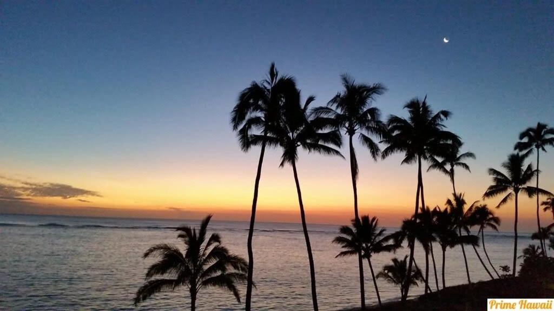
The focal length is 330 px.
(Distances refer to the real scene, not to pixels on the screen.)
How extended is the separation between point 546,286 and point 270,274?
34759 mm

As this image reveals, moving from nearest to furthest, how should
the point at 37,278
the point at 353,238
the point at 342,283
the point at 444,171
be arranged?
1. the point at 353,238
2. the point at 444,171
3. the point at 37,278
4. the point at 342,283

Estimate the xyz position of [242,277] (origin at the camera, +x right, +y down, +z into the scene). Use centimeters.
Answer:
(-185, 649, 1769)

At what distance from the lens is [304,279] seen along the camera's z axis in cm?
4797

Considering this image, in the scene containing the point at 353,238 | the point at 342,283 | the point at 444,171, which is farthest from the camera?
the point at 342,283

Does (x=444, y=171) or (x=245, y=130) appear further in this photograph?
(x=444, y=171)

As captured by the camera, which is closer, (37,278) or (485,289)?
(485,289)

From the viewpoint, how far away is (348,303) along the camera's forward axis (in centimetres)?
3497

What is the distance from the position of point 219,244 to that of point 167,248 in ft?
8.61

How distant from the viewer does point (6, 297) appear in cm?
3080

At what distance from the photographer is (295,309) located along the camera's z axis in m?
31.9

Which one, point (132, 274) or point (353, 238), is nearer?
point (353, 238)

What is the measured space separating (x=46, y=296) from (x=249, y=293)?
25.6 metres

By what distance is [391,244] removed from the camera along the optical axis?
25406 millimetres

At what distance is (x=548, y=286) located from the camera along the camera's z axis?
25719 millimetres

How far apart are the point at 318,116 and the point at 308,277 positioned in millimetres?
35181

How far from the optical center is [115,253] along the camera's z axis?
6556cm

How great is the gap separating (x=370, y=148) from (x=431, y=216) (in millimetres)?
13160

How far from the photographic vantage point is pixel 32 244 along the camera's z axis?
72.6 meters

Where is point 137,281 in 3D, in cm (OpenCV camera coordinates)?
(-1722, 1555, 4131)

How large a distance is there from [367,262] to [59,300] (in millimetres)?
57716

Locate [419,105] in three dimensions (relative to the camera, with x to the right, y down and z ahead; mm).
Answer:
(10904, -3884, 25656)

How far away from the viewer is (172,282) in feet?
55.9
